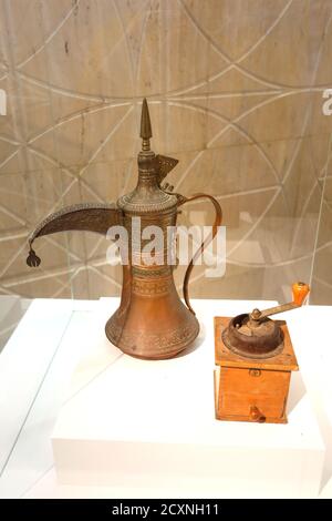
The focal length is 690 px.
range to the spot at [35, 109] - 1175 mm
range the coffee pot handle at [204, 243] to the wooden grinder box at [251, 381] - 209 mm
the pointed finial on lid at [145, 126] or the spot at [218, 51] in front - the pointed finial on lid at [145, 126]
